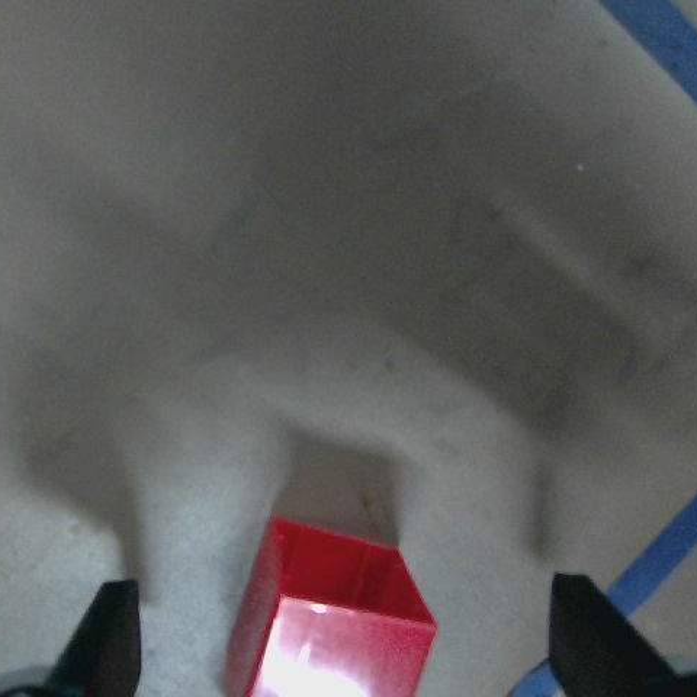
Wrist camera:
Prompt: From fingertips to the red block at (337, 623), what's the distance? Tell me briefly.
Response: Measured from the fingertips, the red block at (337, 623) is 4.0 centimetres away.

